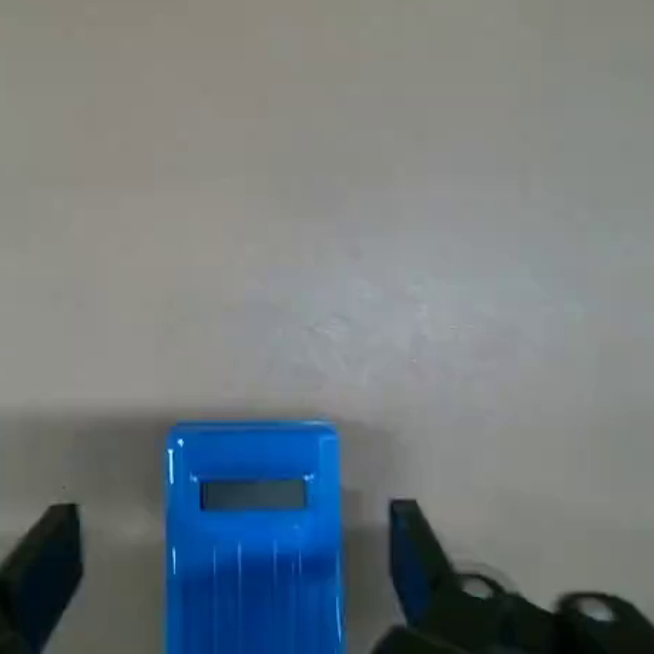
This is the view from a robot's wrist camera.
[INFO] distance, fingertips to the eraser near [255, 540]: 1 cm
